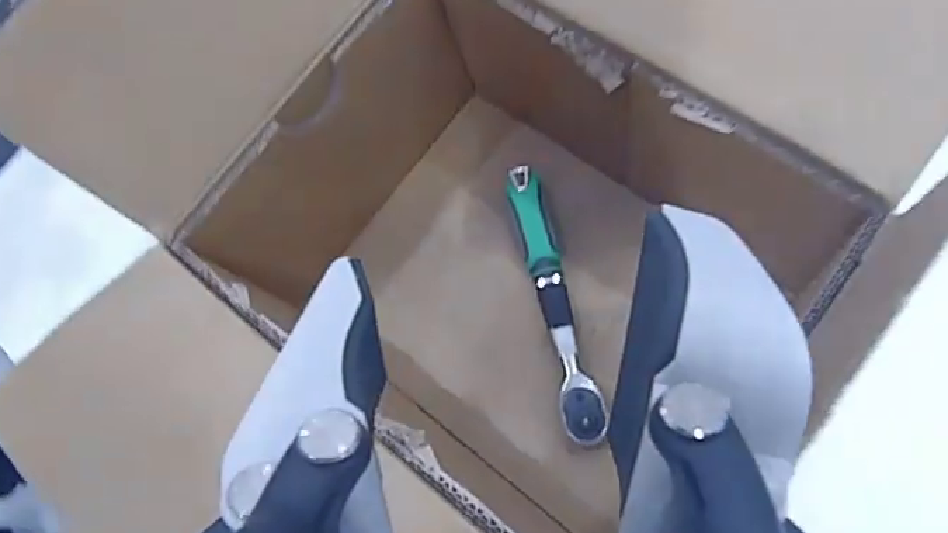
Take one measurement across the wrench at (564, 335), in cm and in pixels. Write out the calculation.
True size ≈ 20.0 cm
Edge pixels: (522, 165), (592, 446)
Size in the image = sqrt((592 - 522)^2 + (446 - 165)^2) = 290 px
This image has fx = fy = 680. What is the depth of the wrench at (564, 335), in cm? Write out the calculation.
Depth = focal length * true size / size in the image = 680 * 20.0 / 290 = 46.9 cm
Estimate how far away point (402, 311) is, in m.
0.492
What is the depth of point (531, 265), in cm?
47.3
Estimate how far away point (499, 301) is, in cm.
48.5
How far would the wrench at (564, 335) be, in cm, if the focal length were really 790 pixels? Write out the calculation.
Depth = focal length * true size / size in the image = 790 * 20.0 / 290 = 54.5 cm
